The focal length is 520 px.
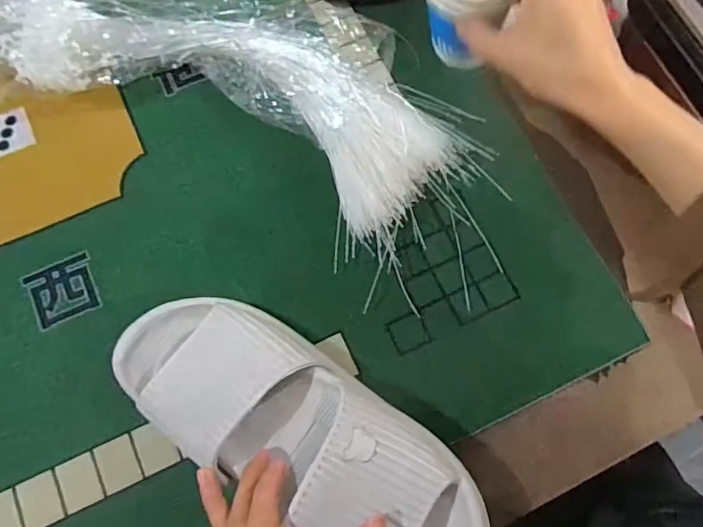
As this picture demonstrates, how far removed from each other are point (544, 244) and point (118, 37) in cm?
42.2

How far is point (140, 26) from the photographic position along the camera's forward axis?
52.1 cm

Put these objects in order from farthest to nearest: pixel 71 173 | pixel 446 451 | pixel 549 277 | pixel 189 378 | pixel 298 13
1. pixel 71 173
2. pixel 298 13
3. pixel 549 277
4. pixel 189 378
5. pixel 446 451

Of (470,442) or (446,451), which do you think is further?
(470,442)

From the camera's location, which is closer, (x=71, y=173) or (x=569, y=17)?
(x=569, y=17)

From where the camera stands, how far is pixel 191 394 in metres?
0.382

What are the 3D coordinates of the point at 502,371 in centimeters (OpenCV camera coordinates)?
(12.7, 9.1, 41.3)

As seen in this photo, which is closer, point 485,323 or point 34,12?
point 485,323

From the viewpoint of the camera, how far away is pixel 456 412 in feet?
1.335

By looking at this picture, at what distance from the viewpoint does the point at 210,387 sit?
38.1 centimetres

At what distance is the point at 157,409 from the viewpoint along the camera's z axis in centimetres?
39.1

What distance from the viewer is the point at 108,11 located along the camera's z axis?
0.520 meters

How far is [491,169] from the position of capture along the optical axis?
46.8 centimetres

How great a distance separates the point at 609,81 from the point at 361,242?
22.6 centimetres

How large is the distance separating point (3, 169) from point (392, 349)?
0.405m

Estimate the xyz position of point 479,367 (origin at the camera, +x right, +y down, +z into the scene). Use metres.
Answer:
(0.108, 0.087, 0.416)

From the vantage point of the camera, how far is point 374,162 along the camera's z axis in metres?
0.457

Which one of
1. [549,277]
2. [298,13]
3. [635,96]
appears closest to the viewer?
[635,96]

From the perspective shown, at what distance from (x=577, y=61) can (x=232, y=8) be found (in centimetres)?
32.1

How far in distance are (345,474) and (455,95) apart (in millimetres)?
361

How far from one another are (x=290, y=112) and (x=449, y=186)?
0.519 ft

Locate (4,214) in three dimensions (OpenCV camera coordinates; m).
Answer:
(-0.317, -0.042, 0.542)

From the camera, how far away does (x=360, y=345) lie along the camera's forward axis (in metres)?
0.434
